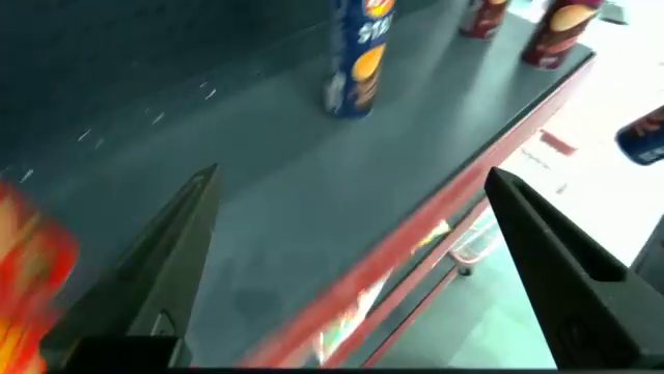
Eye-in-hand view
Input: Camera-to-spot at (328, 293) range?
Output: roughly 31.3 cm
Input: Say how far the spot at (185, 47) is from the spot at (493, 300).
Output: roughly 131.0 cm
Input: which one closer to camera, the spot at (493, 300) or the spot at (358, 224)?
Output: the spot at (358, 224)
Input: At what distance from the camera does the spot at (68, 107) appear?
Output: roughly 34.9 cm
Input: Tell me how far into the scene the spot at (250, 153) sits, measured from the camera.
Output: roughly 41.9 cm
